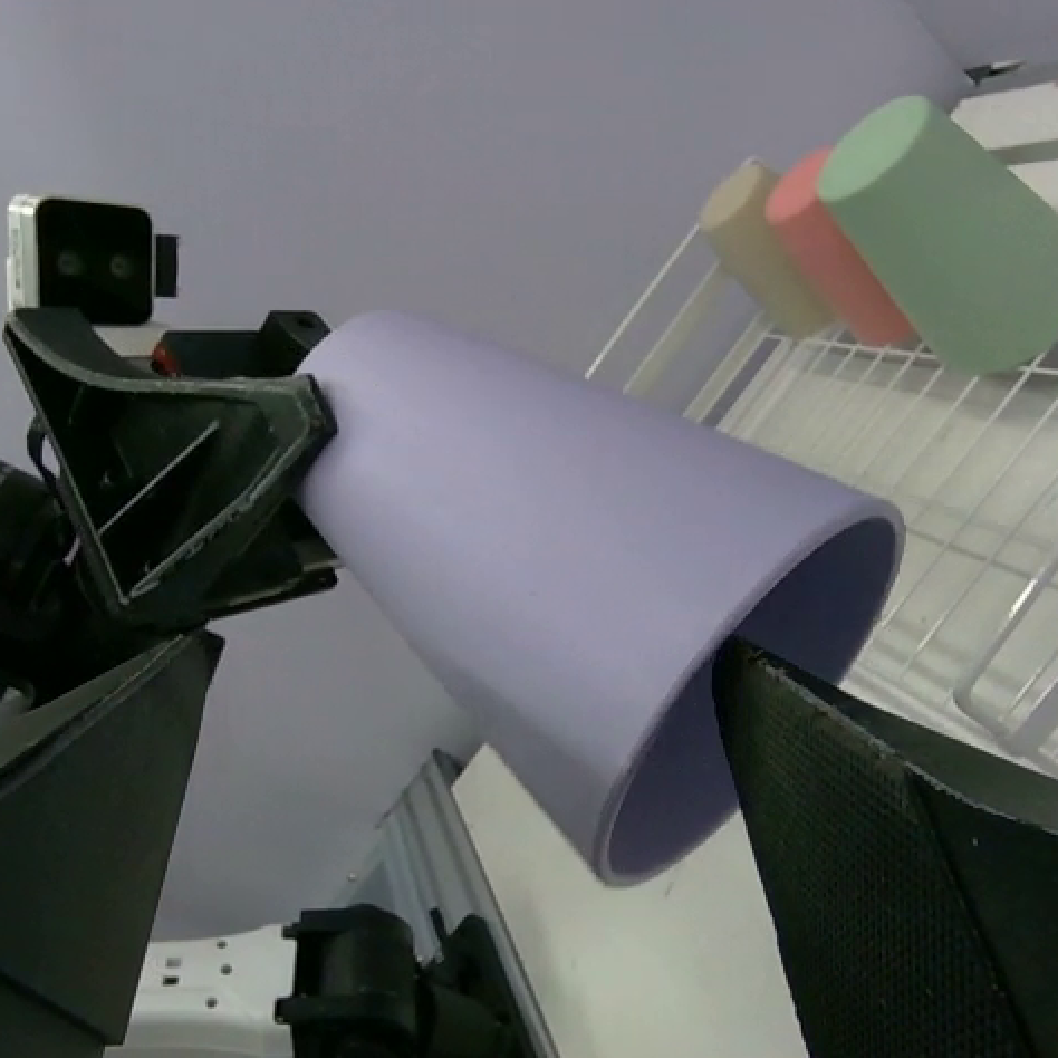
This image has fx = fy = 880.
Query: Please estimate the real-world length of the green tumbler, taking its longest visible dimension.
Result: The estimate for the length of the green tumbler is 14.4 cm.
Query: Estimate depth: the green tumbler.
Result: The range from the camera to the green tumbler is 41.4 cm.
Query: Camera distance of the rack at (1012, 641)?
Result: As far as I can tell, the rack at (1012, 641) is 41.3 cm from the camera.
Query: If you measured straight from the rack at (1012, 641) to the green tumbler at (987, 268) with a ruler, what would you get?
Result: The distance from the rack at (1012, 641) to the green tumbler at (987, 268) is 17.8 cm.
